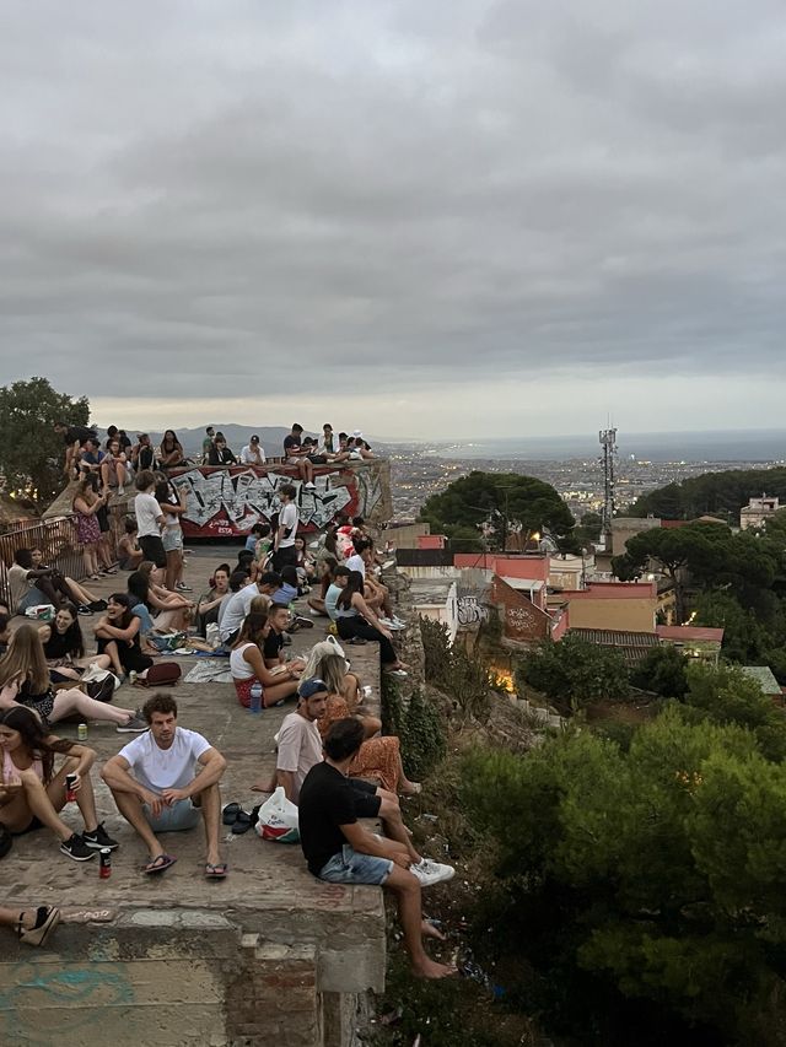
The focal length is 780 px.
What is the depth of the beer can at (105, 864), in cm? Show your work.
Edges: (105, 849), (104, 879)
True size: about 17.4 cm
Size in the image = sqrt((105 - 104)^2 + (879 - 849)^2) = 30 px
Distance from the camera = focal length * true size / size in the image = 780 * 17.4 / 30 = 452.4 cm
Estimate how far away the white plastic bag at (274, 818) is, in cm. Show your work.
Edges: (279, 786), (279, 843)
True size: about 35.1 cm
Size in the image = 843 - 786 = 57 px
Distance from the camera = focal length * true size / size in the image = 780 * 35.1 / 57 = 480.3 cm
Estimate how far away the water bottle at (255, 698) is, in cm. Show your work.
Edges: (256, 680), (255, 712)
True size: about 29.2 cm
Size in the image = sqrt((256 - 255)^2 + (712 - 680)^2) = 32 px
Distance from the camera = focal length * true size / size in the image = 780 * 29.2 / 32 = 711.8 cm
